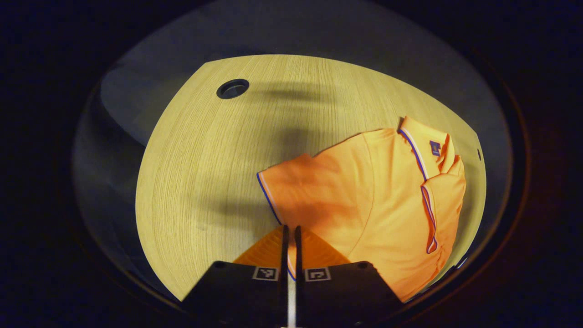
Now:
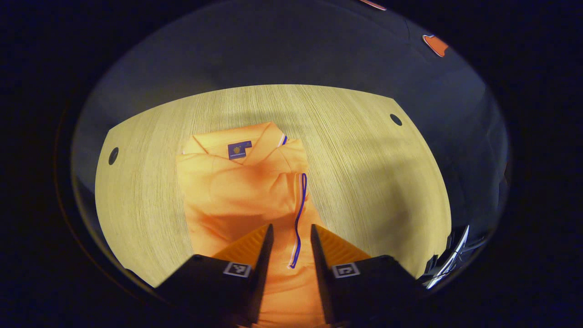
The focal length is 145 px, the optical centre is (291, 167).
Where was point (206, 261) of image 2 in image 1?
on the gripper
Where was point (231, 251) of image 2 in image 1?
on the gripper
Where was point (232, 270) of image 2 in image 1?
on the gripper
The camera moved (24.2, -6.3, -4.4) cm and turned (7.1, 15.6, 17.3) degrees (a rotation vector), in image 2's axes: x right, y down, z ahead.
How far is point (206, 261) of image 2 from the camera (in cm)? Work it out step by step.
Same point in image 1: it moves with the camera, so can't triangulate
Depth ≈ 5.9 cm
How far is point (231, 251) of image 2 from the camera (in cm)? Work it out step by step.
Same point in image 1: it moves with the camera, so can't triangulate
Depth ≈ 8.3 cm
